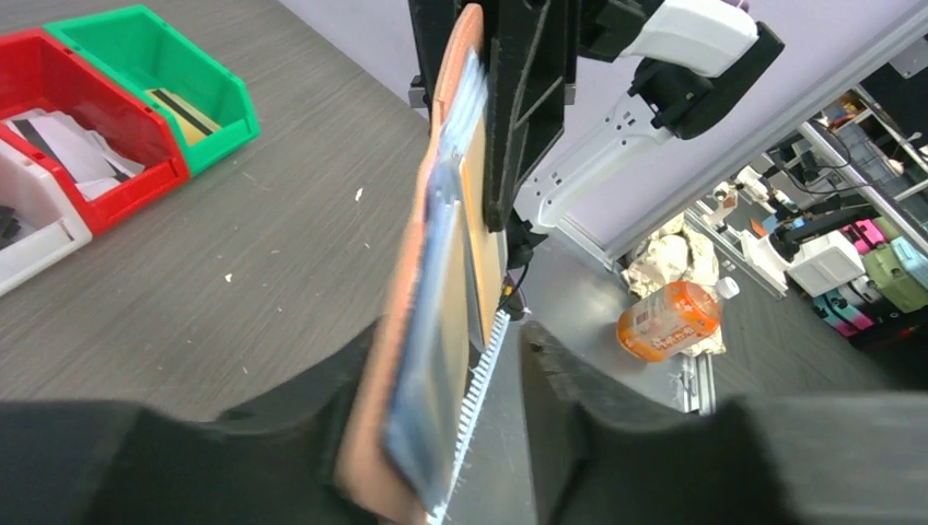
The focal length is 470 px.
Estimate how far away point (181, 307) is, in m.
0.461
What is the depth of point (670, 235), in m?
0.966
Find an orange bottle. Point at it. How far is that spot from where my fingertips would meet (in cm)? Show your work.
Where the fingertips would meet: pixel (455, 322), depth ≈ 14.9 cm
Orange bottle: pixel (671, 319), depth ≈ 75.6 cm
Forward = object depth − fingertip depth = 75.6 − 14.9 = 60.7 cm
Right of the fingertips ≈ 33.6 cm
Down from the fingertips ≈ 6.9 cm
Distance = √(forward² + right² + down²) = √(60.7² + 33.6² + 6.9²) = 69.7 cm
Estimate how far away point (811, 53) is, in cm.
67.7
